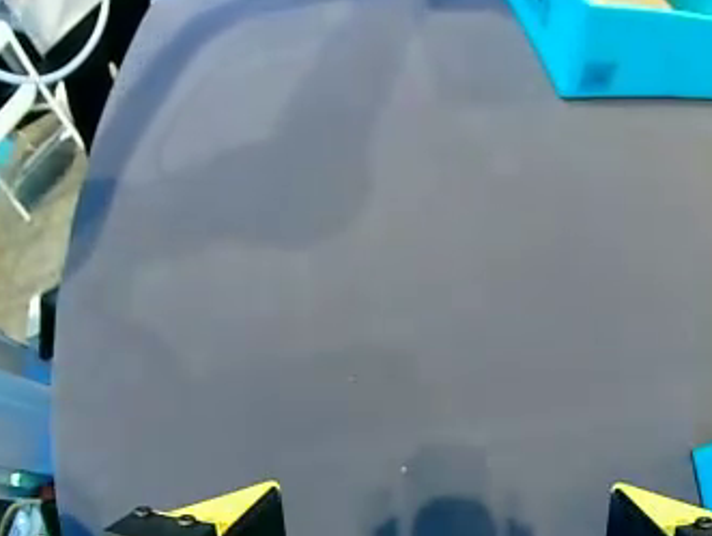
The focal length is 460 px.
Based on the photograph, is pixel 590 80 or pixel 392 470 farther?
pixel 590 80

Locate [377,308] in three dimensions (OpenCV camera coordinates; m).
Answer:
(0.019, 0.036, 0.398)

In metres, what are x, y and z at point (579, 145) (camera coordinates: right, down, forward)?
(0.235, -0.141, 0.438)

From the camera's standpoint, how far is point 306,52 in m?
0.58

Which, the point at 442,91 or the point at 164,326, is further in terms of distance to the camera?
the point at 442,91

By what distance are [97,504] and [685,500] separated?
1.851 ft

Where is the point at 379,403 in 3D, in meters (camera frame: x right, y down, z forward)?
(0.018, 0.111, 0.362)

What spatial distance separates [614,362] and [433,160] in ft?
0.88

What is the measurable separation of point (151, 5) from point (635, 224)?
0.99 meters

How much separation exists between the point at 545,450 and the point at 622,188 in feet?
0.92

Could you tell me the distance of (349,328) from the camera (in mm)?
395

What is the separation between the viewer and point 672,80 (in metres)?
0.42

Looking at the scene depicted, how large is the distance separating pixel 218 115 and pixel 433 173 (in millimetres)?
301

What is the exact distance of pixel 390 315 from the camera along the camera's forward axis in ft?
1.29

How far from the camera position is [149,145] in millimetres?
563

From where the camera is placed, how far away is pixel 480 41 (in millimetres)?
536

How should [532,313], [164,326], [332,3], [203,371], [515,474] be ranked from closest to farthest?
[515,474]
[532,313]
[203,371]
[164,326]
[332,3]

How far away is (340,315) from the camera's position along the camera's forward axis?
15.84 inches

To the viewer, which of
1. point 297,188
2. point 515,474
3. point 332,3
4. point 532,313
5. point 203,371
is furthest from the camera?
point 332,3

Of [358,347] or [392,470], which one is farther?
[358,347]

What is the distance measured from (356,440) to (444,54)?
0.47m

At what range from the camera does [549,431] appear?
1.062 feet

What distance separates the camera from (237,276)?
44.1cm
